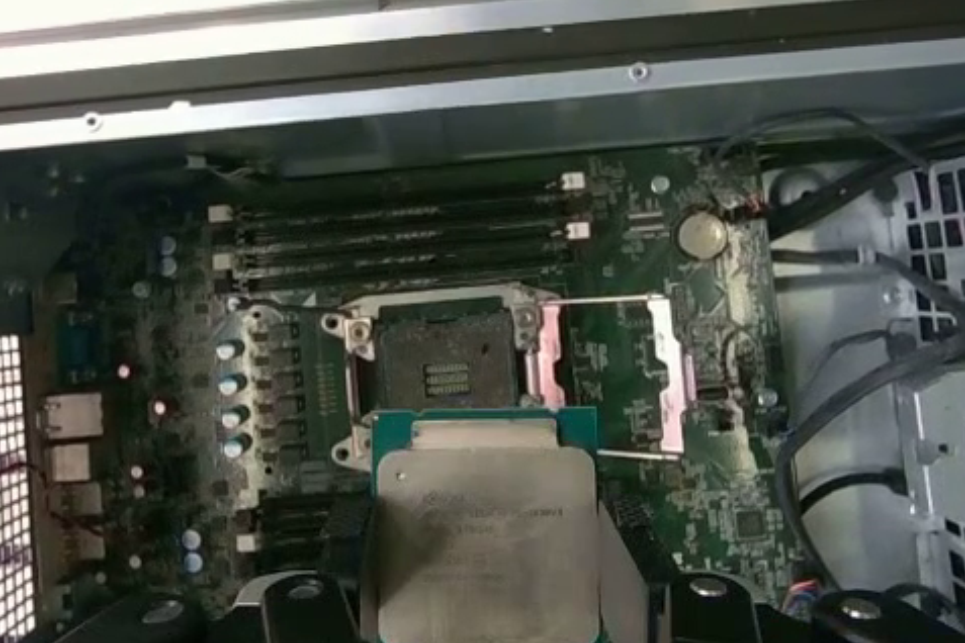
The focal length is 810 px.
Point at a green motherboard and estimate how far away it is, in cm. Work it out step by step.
Location: (203, 296)
Edge pixels: (101, 399), (779, 371)
Span in pixels = sqrt((779 - 101)**2 + (399 - 371)**2) = 679 px
True span ~ 28.2 cm
Distance from the camera = focal length * true span / span in pixels = 810 * 28.2 / 679 = 33.6 cm
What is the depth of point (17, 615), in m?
0.29
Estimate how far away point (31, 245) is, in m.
0.28
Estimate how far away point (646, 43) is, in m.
0.20
